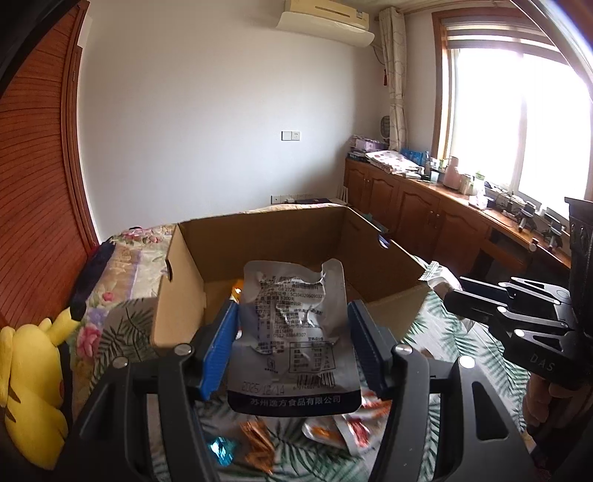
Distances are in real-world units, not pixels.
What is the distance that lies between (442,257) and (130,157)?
2452mm

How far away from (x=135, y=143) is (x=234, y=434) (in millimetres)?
2006

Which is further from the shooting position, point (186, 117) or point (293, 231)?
point (186, 117)

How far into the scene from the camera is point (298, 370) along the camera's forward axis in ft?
0.30

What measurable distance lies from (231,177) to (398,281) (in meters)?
1.83

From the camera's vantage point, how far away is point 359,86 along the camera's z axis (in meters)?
1.77

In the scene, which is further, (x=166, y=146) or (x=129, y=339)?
(x=166, y=146)

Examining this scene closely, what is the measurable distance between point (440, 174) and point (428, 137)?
15.12 inches

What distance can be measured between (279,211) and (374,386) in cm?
32.8

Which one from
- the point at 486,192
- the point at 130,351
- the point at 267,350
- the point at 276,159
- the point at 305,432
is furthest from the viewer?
the point at 276,159

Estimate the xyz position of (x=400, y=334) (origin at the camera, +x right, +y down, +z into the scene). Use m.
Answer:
(0.148, 0.124, 0.276)

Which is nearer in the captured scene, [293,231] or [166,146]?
[293,231]

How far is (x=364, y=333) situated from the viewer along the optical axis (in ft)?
0.29

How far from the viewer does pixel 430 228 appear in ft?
4.32

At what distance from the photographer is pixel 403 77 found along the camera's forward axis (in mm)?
1447

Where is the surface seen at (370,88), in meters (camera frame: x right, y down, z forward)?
(0.774, -1.596, 1.804)

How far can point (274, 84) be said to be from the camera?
5.100 feet

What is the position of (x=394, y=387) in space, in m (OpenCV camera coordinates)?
(0.034, 0.048, 0.061)

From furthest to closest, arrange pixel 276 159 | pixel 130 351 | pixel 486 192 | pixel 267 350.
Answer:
pixel 276 159 > pixel 486 192 > pixel 130 351 > pixel 267 350

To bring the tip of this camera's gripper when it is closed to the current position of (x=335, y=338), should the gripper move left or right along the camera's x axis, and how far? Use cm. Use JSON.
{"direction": "right", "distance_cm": 2.1}

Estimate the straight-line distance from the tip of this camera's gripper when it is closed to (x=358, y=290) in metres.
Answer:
0.29

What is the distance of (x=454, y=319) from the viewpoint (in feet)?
1.05

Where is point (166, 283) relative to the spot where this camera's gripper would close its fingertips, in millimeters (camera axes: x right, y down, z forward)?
(-137, 6, 85)

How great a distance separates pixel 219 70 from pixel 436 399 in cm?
210.9

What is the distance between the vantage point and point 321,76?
5.321ft

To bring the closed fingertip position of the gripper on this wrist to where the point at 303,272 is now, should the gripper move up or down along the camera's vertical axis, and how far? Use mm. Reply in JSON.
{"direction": "up", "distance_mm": 21}

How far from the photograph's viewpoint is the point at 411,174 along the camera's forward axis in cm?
148.4
